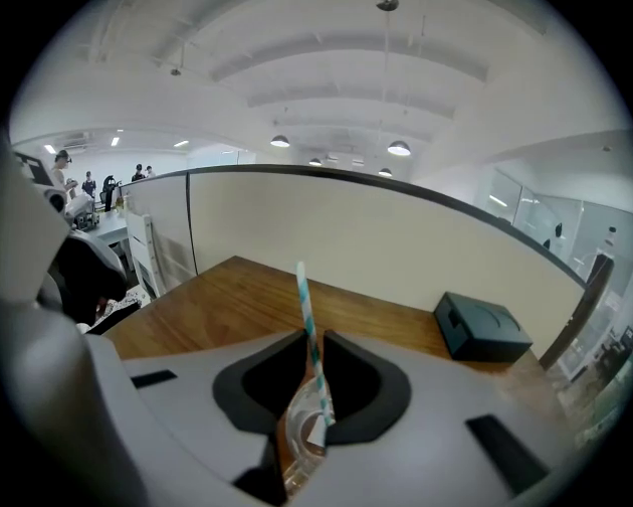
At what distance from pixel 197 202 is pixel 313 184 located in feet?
1.48

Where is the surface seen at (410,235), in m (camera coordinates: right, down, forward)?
(0.202, -0.038, 0.294)

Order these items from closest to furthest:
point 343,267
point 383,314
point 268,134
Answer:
1. point 383,314
2. point 343,267
3. point 268,134

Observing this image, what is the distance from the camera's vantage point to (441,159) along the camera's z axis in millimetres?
2786

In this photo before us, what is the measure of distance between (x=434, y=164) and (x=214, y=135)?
587.3cm

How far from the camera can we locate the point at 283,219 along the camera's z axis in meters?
0.37

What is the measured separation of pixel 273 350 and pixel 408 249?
0.33m

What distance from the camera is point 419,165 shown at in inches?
154.27

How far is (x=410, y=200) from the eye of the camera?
0.27 m

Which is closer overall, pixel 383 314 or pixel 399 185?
pixel 399 185

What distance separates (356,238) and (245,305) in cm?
27.3

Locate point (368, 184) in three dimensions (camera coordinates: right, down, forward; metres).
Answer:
(0.108, -0.145, 0.293)

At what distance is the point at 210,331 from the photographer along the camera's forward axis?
20.6 cm

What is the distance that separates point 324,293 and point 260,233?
23.5cm

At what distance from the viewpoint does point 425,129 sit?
9.165 feet

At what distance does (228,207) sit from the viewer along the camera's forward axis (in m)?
0.42

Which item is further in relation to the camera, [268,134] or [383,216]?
[268,134]

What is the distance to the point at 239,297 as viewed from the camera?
0.965 feet

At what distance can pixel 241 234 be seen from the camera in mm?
431

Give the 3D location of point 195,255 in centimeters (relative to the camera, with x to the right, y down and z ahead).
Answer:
(-52.1, 0.5, 55.3)

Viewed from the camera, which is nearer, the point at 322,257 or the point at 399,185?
the point at 399,185

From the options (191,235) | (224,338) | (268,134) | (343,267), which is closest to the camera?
(224,338)

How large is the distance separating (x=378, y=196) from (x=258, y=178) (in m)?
0.30
